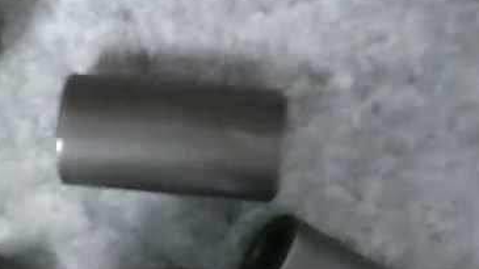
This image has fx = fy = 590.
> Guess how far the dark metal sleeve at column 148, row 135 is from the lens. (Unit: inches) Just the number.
3.5
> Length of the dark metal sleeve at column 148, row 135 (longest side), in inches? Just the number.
1.3
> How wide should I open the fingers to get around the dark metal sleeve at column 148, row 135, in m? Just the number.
0.017
